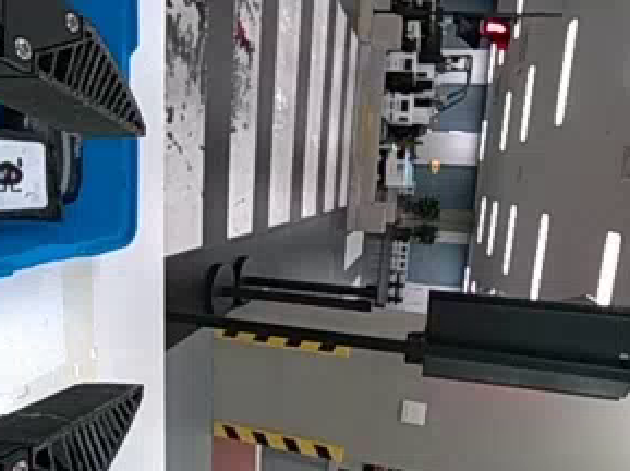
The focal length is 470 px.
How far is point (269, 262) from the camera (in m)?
3.616
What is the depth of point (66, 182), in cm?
45.4
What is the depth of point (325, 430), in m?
2.655
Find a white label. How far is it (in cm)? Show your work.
Location: (3, 162)
Edge pixels: (4, 140), (4, 210)
Apparent size = 210 - 140 = 70 px
True size ≈ 5.6 cm
Depth = focal length · true size / apparent size = 470 · 5.6 / 70 = 37.6 cm
